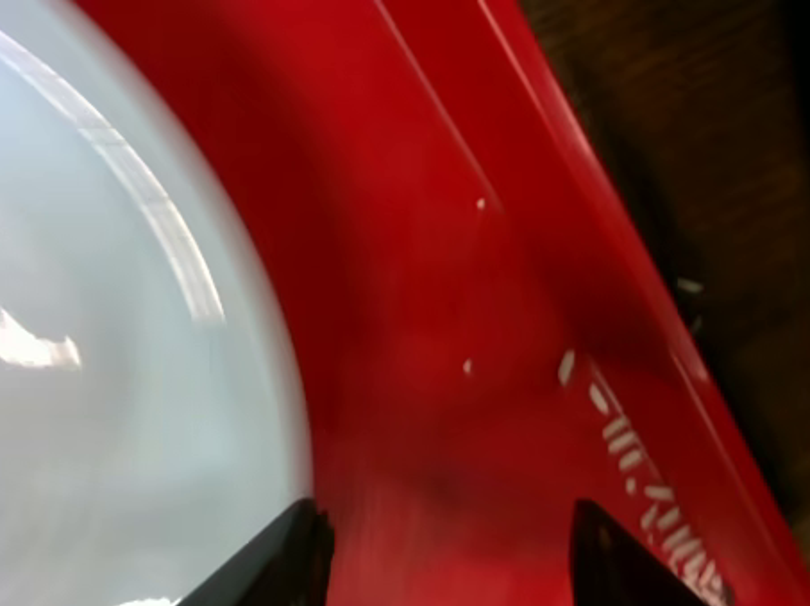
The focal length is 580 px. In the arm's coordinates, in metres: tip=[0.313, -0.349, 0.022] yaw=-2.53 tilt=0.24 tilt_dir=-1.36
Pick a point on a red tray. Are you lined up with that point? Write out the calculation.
Red tray: pixel (506, 381)
Spot straight below the gripper: (432, 453)
Gap right in the image ≈ 0.015 m
Gap up in the image ≈ 0.015 m
Image right, in the arm's axes = (cos(yaw), sin(yaw)) = (cos(-2.53), sin(-2.53)) = (-0.819, -0.574)
Image up, in the arm's axes = (-sin(yaw), cos(yaw)) = (0.574, -0.819)
Move = gap right × image right + gap up × image up = 0.015 × (-0.819, -0.574) + 0.015 × (0.574, -0.819) = (-0.004, -0.021) m
Goal = tip + move = (0.313, -0.349) + (-0.004, -0.021) = (0.309, -0.370) m
Distance to move = √((-0.004)² + (-0.021)²) = 0.021 m
Lined up (within 0.02 m)? 0.021 ≥ 0.02, so no
